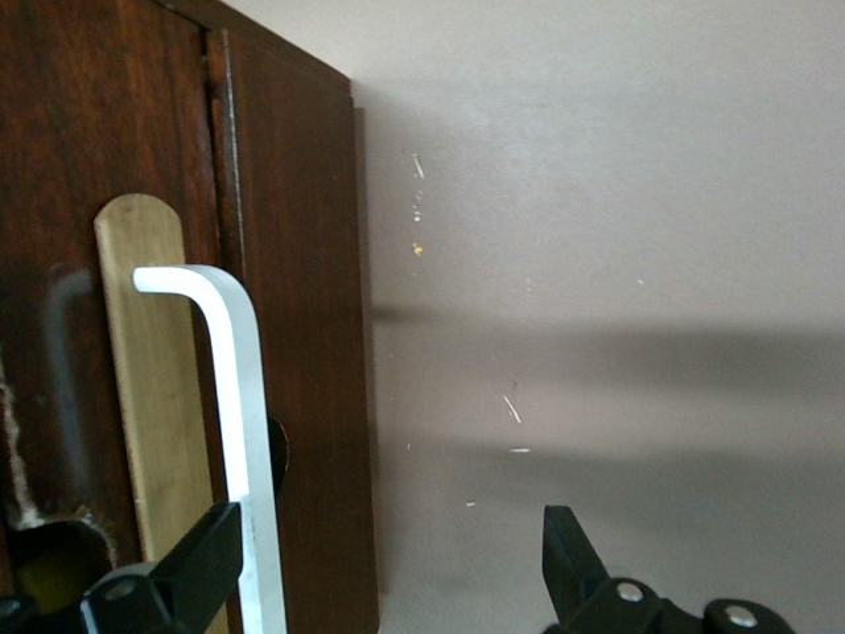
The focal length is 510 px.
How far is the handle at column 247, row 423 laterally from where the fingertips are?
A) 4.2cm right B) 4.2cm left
B) 4.2cm left

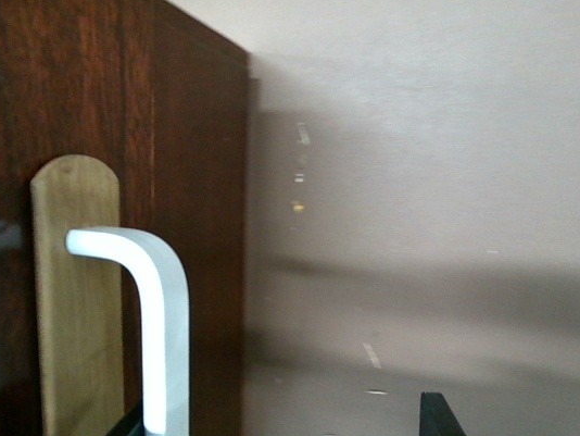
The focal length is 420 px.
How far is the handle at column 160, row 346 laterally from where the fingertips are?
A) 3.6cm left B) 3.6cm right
A) 3.6cm left

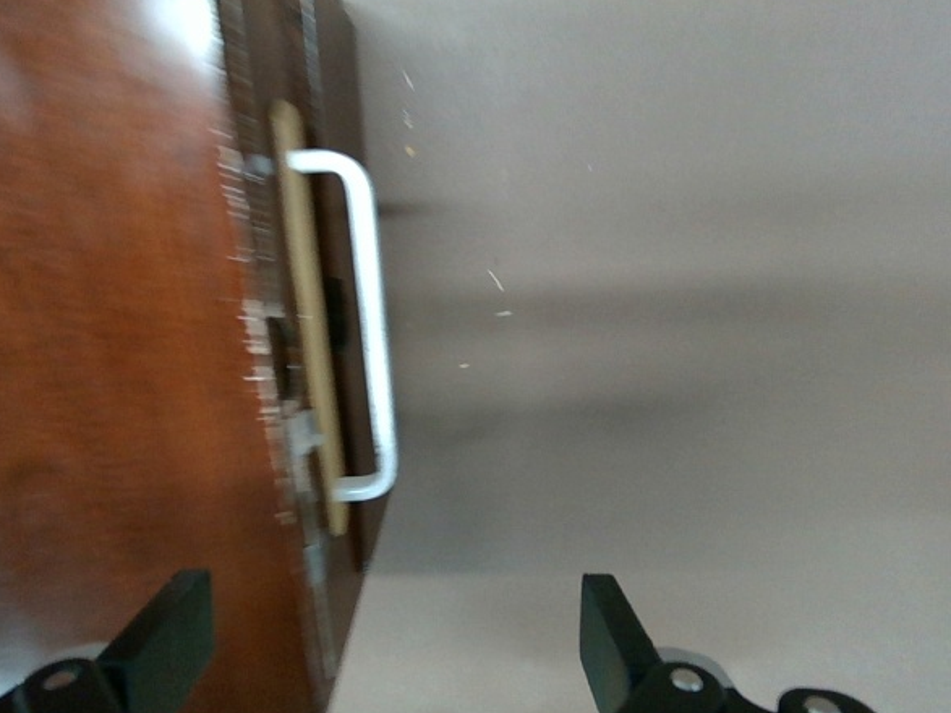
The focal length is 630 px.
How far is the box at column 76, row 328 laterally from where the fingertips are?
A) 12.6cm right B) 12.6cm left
B) 12.6cm left

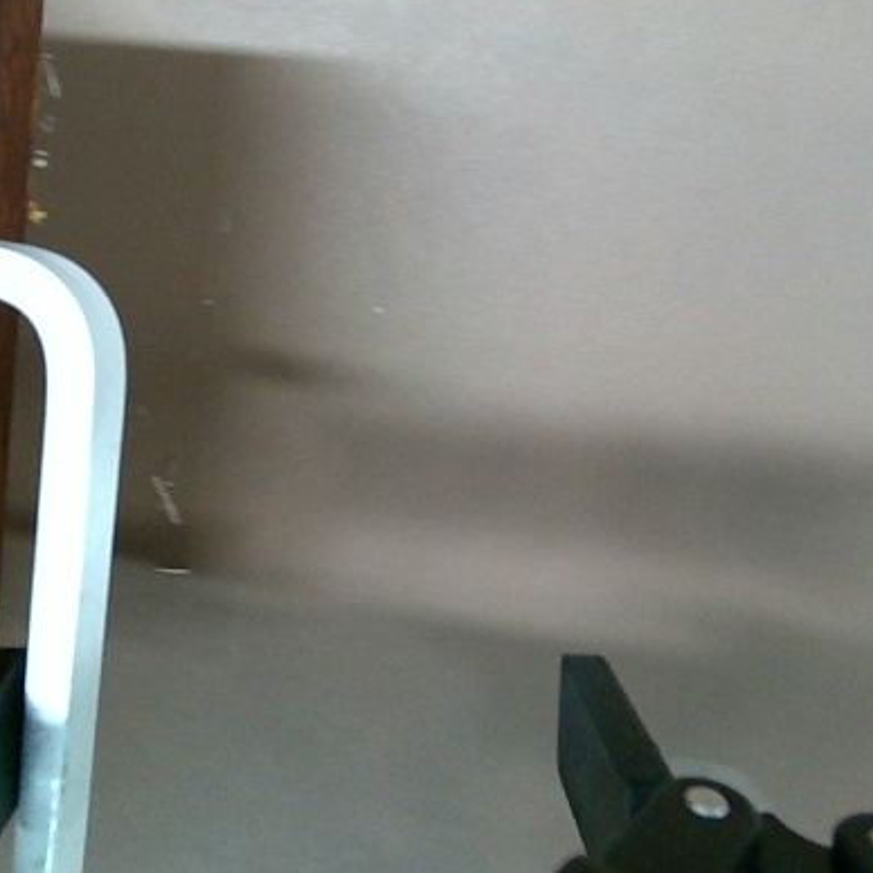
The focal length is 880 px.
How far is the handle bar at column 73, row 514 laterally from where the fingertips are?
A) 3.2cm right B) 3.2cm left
B) 3.2cm left

